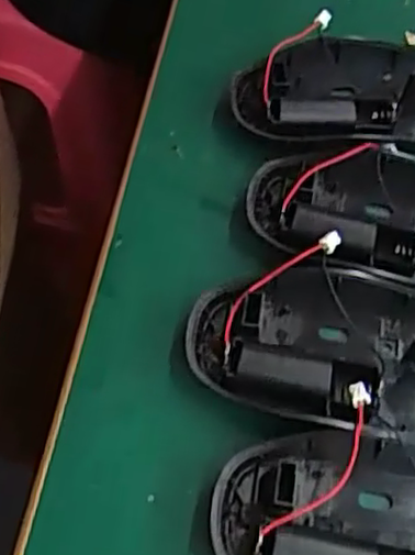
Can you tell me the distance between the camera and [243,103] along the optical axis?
327 millimetres

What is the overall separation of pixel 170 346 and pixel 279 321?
0.139ft

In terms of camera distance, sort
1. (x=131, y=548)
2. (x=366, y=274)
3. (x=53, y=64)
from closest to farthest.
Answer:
(x=131, y=548), (x=366, y=274), (x=53, y=64)

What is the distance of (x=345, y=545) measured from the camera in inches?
9.04

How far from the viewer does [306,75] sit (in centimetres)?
34.1

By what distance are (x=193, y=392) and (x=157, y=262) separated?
0.188 ft

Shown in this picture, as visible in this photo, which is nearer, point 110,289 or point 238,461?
point 238,461

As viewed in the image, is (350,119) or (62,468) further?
(350,119)

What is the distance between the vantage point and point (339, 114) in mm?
321

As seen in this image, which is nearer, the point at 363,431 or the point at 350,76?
the point at 363,431

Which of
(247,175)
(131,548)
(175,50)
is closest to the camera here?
(131,548)

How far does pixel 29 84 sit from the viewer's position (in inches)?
31.91

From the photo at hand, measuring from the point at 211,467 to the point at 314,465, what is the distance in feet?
0.116

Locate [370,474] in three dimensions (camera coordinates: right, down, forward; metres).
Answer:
(0.055, 0.066, 0.252)

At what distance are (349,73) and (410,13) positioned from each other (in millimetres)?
68

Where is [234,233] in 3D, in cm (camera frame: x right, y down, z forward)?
(1.1, -1.8, 30.3)

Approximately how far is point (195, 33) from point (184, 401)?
18.9 centimetres

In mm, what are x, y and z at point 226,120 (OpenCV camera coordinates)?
(9, -70, 331)

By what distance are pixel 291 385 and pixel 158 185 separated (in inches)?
4.38

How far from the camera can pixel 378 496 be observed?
0.253 meters

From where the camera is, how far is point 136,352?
0.931ft

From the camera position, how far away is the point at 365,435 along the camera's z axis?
24.6 cm

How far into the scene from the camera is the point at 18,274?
0.928 m
